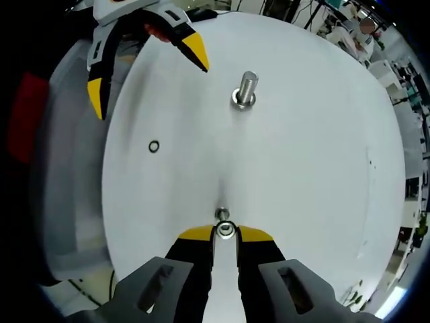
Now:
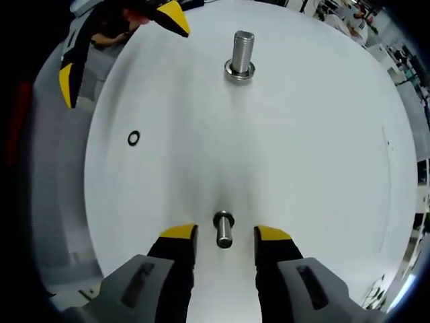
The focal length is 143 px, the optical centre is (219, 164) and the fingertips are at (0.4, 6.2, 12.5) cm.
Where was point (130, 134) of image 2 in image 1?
[150, 142]
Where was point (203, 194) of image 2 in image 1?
[207, 199]
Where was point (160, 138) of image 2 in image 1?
[177, 149]
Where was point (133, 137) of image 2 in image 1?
[153, 146]
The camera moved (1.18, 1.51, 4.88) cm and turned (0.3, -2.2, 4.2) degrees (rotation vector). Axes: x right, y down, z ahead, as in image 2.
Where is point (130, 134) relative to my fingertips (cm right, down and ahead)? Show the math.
Same point in image 1: (150, 142)
Lens distortion: too large to triangulate
Depth ~ 15.0 cm
Right of the camera ~ -11.2 cm
Down from the camera ~ -3.8 cm
From the fingertips = (right, down, depth) - fingertips = (-11.2, -3.8, 15.0) - (0.4, 6.2, 12.5) = (-11.6, -10.0, 2.5) cm
Between the fingers? no
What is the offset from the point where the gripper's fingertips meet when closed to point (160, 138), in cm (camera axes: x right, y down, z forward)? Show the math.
Same point in image 1: (177, 149)
Lens distortion: too large to triangulate
Depth ~ 14.8 cm
Right of the camera ~ -6.6 cm
Down from the camera ~ -2.9 cm
From the fingertips = (right, down, depth) - fingertips = (-6.6, -2.9, 14.8) - (0.4, 6.2, 12.5) = (-7.0, -9.1, 2.3) cm
Between the fingers? no
